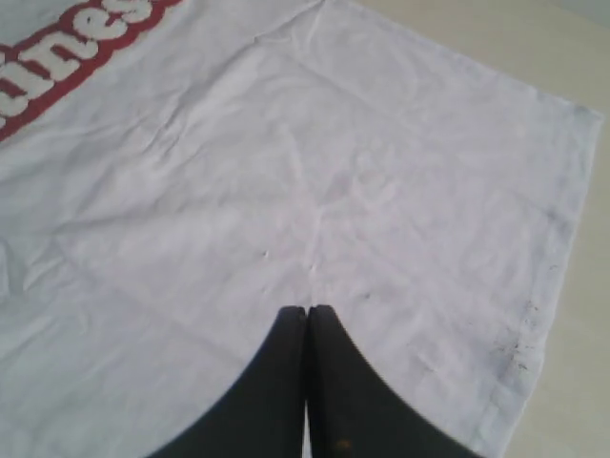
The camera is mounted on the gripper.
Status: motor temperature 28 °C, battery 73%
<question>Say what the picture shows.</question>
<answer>The picture shows a black gripper above a white cloth with a red-and-white printed band, lying on a pale surface.</answer>
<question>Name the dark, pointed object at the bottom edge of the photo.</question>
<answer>The gripper's fingers</answer>
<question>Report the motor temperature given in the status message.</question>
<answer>28 °C</answer>
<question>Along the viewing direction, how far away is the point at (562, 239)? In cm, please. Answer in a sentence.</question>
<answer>The depth of the point at (562, 239) is 36.5 cm.</answer>
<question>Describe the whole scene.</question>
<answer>A white, slightly wrinkled cloth is spread over a pale beige surface, with part of a red band with white lettering at the upper left. Two dark, pointed gripper fingers reach in from the bottom edge, close together. Some of the pale surface shows along the right side.</answer>
